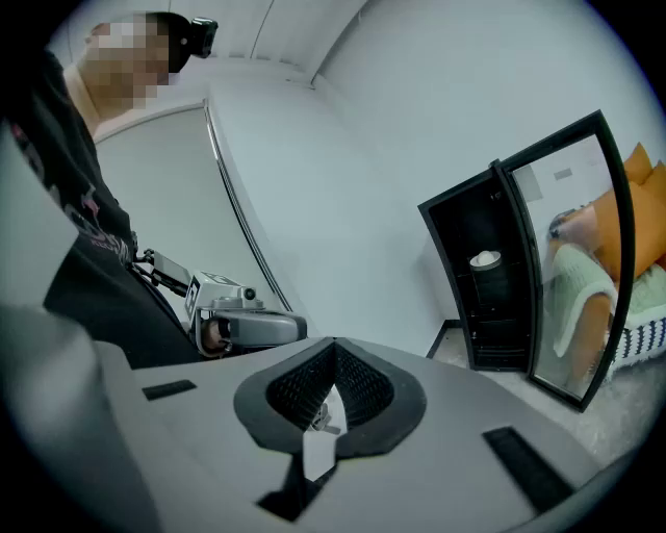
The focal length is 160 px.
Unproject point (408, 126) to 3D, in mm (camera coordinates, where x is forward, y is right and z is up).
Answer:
(840, 525, 958)

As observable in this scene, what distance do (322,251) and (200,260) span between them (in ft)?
1.788

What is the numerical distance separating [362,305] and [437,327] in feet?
2.728

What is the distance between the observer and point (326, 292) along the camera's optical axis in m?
0.659

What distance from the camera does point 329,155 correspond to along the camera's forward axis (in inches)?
34.65

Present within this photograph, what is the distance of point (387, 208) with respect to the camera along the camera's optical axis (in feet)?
3.483

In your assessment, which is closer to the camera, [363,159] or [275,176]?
[275,176]

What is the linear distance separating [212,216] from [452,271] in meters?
1.153

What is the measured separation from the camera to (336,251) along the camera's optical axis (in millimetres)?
737

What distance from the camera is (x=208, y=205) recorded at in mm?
620

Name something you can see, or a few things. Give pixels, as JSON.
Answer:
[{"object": "plate", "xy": [486, 258]}]

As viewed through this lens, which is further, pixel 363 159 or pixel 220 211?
pixel 363 159

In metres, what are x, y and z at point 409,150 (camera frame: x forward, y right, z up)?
(0.921, 0.540, 0.800)

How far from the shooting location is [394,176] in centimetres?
108.6

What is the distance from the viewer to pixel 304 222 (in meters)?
0.678

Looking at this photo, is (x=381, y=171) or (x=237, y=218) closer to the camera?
(x=237, y=218)

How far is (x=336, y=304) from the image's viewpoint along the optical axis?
0.672 meters

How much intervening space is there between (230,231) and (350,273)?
1.985ft
